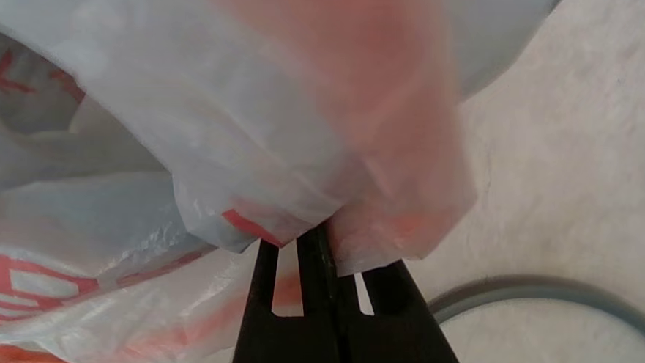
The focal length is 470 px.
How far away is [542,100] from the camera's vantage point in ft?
1.155

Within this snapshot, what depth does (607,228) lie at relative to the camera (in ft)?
1.181

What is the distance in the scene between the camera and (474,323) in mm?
372

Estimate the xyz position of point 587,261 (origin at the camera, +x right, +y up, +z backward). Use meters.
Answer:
(0.194, -0.059, -0.363)

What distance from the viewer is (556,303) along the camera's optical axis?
36.8 cm

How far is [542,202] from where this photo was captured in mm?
360

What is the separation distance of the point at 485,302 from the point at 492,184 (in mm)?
91

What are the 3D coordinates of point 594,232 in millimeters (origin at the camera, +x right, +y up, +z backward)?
(197, -37, -361)

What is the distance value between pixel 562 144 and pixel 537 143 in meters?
0.018

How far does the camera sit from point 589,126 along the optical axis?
1.156 feet

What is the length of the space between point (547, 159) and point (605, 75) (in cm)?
6.8

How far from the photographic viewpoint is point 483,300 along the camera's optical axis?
36.9cm

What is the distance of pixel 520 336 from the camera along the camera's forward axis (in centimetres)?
37.2

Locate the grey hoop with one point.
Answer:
[633, 319]

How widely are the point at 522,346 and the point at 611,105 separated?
188 mm
